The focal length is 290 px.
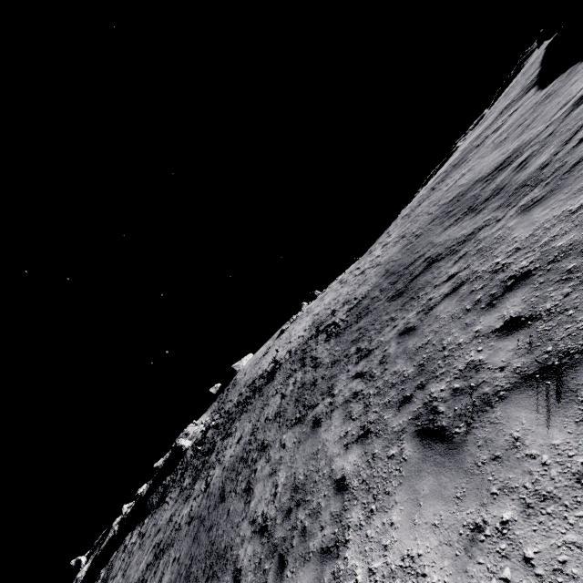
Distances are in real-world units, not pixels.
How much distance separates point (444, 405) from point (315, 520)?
11.3ft

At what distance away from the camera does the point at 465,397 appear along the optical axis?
3.96 metres

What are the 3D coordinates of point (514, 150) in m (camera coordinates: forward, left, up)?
(11.97, -9.14, 5.78)

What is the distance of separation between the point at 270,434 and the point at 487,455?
11811 mm

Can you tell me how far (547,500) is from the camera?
230 centimetres

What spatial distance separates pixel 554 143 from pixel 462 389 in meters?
8.47

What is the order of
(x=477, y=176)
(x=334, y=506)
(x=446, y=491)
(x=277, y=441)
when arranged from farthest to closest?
(x=477, y=176) > (x=277, y=441) > (x=334, y=506) > (x=446, y=491)

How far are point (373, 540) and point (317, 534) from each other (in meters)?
1.94

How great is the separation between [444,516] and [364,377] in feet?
18.3

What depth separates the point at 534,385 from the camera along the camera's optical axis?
3137mm

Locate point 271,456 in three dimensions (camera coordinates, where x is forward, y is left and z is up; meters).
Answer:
(11.05, 0.74, -6.27)

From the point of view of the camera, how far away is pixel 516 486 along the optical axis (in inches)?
102

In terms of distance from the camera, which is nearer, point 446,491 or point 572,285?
point 446,491

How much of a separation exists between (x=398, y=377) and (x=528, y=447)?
12.4 feet

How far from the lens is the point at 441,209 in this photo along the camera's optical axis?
1617 centimetres

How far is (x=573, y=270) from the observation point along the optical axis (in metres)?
3.77

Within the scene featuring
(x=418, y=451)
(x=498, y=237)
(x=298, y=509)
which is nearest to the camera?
(x=418, y=451)

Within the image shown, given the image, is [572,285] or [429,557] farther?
[572,285]

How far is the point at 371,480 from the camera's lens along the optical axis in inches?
188

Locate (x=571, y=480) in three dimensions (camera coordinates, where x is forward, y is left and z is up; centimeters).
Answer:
(224, -216, -146)

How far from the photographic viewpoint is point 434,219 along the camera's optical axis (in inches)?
620

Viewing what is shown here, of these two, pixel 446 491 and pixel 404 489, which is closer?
pixel 446 491

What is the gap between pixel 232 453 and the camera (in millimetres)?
17422
